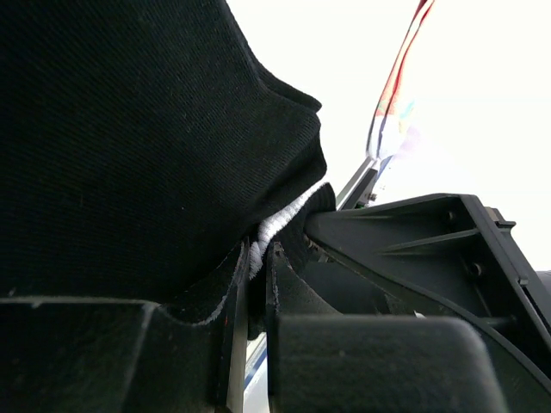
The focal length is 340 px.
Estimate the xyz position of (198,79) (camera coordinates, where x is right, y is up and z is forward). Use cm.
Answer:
(-2.1, 3.5, 9.1)

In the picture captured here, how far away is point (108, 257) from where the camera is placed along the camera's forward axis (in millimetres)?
87

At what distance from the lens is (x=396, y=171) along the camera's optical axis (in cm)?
62.7

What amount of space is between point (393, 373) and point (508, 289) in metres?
0.132

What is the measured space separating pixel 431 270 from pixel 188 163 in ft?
0.383

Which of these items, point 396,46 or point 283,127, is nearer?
point 283,127

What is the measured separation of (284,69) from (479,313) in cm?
13.0

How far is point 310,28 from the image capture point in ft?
0.480

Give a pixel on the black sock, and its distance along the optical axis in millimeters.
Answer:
[130, 130], 79 millimeters

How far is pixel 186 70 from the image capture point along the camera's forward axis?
3.41 inches

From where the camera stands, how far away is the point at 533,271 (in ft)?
0.485

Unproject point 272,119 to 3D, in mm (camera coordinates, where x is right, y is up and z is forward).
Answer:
(-1, 34, 127)

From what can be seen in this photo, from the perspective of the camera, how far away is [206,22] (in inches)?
3.41

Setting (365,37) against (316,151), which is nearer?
(316,151)

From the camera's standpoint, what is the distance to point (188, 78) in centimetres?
8.8

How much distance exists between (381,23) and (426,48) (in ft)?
0.562

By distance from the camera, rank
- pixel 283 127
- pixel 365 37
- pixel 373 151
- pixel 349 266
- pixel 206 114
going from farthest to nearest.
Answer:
1. pixel 373 151
2. pixel 365 37
3. pixel 349 266
4. pixel 283 127
5. pixel 206 114

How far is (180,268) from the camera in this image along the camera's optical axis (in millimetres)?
117
